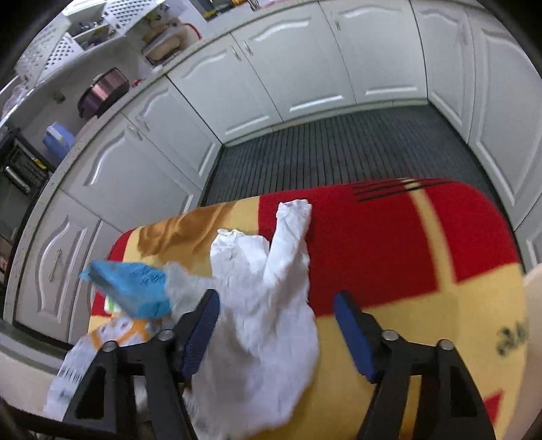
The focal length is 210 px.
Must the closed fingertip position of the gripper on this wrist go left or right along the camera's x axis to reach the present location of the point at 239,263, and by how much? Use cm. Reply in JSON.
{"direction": "left", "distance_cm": 2.5}

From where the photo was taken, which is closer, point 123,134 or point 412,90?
point 123,134

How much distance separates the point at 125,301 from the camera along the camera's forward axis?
10.7 centimetres

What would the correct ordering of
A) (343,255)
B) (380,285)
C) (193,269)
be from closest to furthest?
(380,285) < (343,255) < (193,269)

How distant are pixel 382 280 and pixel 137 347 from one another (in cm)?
13.4

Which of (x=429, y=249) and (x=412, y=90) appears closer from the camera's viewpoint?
(x=429, y=249)

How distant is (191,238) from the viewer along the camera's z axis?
0.692 feet

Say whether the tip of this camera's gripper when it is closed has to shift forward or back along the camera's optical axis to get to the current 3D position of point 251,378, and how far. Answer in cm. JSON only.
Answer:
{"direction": "back", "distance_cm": 2.6}

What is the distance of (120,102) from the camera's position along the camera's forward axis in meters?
0.564

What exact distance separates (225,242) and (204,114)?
127.3 cm

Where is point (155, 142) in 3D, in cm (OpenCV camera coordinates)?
(-55.4, -46.2, 79.3)

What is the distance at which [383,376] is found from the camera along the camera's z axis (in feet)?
0.168

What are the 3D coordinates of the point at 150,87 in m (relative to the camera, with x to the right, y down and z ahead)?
(-0.635, -0.791, 0.721)

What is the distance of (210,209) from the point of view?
219 mm

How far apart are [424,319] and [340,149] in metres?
0.969

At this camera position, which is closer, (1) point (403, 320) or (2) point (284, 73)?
(1) point (403, 320)

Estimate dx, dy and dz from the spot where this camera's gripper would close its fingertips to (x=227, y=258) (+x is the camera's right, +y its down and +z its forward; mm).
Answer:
(-36, -23, 28)

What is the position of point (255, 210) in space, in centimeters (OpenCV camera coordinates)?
(-1.6, -2.8, 18.9)

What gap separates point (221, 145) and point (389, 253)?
142.2 cm

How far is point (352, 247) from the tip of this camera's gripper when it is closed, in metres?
0.061

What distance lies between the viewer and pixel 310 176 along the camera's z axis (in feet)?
2.937

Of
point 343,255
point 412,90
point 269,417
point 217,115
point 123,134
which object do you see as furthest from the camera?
point 217,115

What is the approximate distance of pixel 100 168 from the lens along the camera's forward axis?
0.544 metres

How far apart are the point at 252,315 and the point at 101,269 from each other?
4.92 inches

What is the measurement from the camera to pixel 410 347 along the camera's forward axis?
0.205ft

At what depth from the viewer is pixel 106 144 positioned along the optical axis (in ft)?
1.825

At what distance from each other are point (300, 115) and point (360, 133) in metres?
0.387
